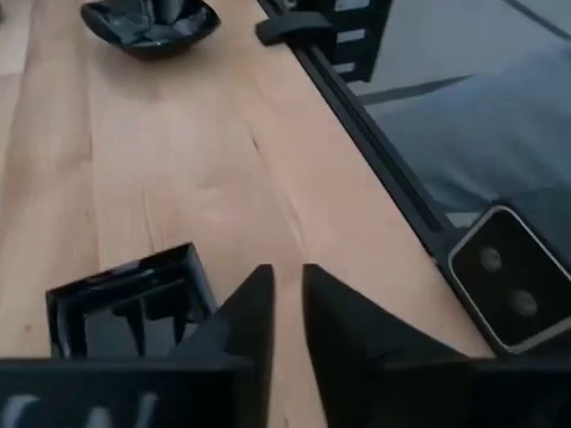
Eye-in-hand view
Prompt: The square mini plate seen at [129, 312] to the point at [89, 24], how far, in millimetres? Digits only.
Response: 232

Prompt: Which is nearer to the camera, would you say: the point at [145, 276] or the point at [89, 24]?
Response: point at [145, 276]

Prompt: What distance separates the square mini plate seen at [129, 312] from the camera, in millimetres? Digits only.
Response: 150

Prompt: Please report the distance between the lens and the point at [87, 89]. Give it in millimetres. Digits only.
Response: 255

Prompt: Which is nearer to the camera, would you say: the point at [93, 244] or the point at [98, 294]?
Response: point at [98, 294]

Prompt: Has the point at [187, 334] got more than 90 mm of space between it and the camera? True or false?
Response: true

Prompt: dist the point at [145, 276] to the point at [98, 294], in millimetres? Digits only.
Response: 20

Prompt: Give the depth of the point at [180, 314] relative to the camera. Give it in millimetres. Digits only.
Response: 151

